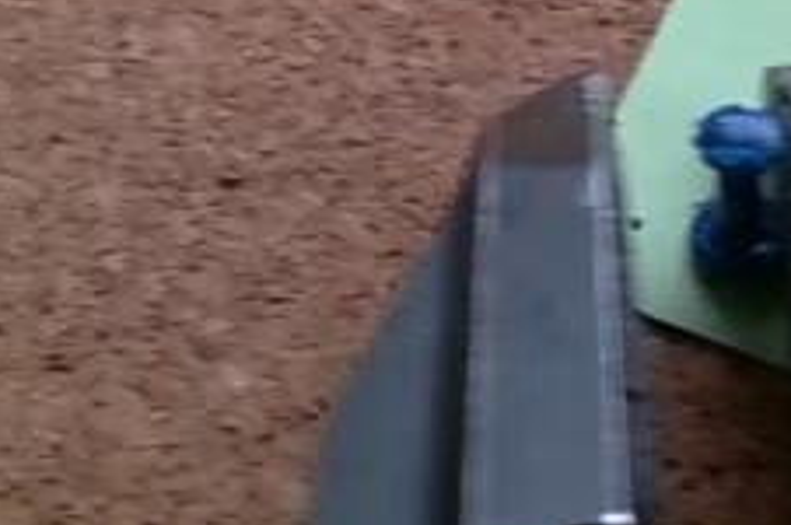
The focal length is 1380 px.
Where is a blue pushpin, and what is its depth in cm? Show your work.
Position in the image: (740, 138)
Opposite edges: (740, 106), (740, 285)
Size in pixels = 285 - 106 = 179 px
True size ≈ 1.3 cm
Distance from the camera = focal length × true size / size in pixels = 1380 × 1.3 / 179 = 10.0 cm
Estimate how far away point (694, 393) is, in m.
0.09
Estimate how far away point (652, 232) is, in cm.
10.1
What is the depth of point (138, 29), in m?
0.12
